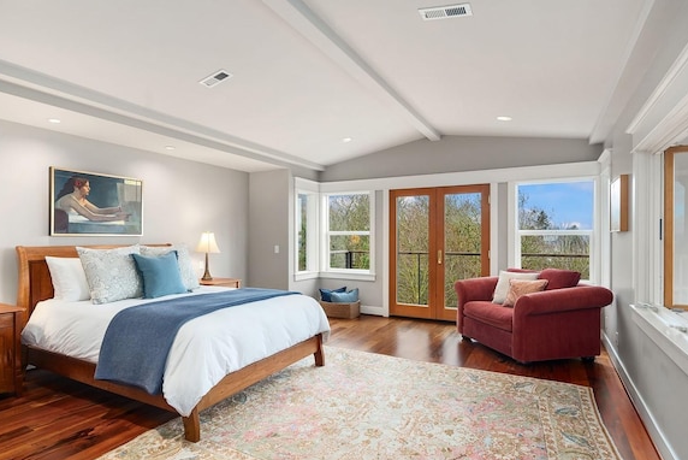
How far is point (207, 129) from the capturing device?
14.3ft

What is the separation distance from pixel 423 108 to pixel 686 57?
280cm

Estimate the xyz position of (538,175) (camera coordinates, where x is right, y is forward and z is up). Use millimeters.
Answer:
(2375, 5245, 668)

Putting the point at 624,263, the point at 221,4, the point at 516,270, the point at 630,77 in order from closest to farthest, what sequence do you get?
the point at 221,4
the point at 630,77
the point at 624,263
the point at 516,270

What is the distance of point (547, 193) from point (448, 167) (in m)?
1.28

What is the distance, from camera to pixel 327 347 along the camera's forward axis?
14.7ft

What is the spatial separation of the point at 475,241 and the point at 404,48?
325cm

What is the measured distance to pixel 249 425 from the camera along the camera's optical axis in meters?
2.63

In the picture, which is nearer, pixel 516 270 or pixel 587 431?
pixel 587 431

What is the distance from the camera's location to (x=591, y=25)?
250 centimetres

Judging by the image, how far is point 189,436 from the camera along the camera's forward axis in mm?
2419

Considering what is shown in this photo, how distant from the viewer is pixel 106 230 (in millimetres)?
4257

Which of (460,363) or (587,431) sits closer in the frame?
(587,431)

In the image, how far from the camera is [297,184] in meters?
6.15

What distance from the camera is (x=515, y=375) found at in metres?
3.64

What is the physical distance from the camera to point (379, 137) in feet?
18.6

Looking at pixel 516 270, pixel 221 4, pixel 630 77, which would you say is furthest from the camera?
pixel 516 270

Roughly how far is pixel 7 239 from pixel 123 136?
1350 mm

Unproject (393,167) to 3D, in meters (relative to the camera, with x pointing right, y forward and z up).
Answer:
(0.72, 6.19, 0.90)

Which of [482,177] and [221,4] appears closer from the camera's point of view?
[221,4]

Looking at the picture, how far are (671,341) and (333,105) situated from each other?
331 cm

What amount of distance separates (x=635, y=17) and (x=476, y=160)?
3315mm

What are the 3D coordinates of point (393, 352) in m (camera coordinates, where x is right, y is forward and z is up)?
(0.51, 4.31, -1.26)
